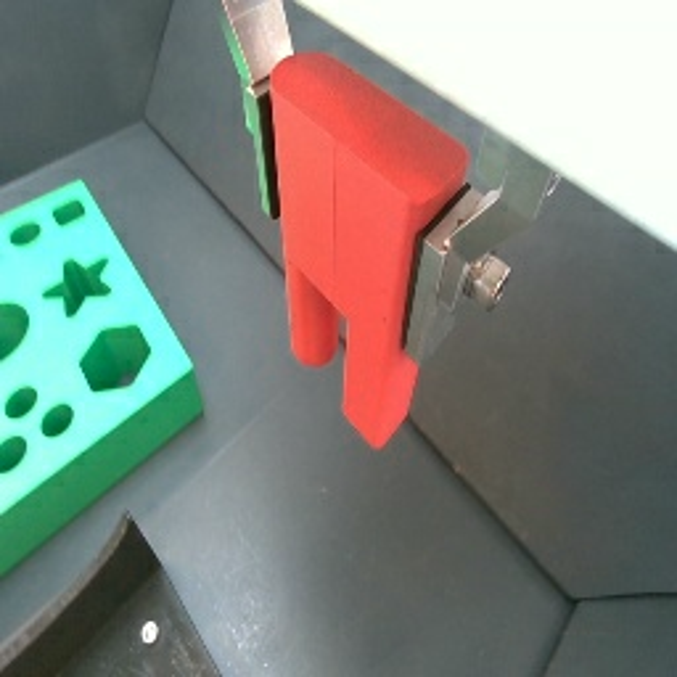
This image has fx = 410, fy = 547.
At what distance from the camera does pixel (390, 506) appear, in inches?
~13.0 in

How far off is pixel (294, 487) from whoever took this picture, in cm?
~33.4 cm

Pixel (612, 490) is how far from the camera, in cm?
~28.5 cm

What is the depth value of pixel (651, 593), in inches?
~10.8 in

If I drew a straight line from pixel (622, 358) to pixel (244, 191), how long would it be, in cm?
~37.8 cm

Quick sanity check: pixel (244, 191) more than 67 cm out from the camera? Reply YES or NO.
NO

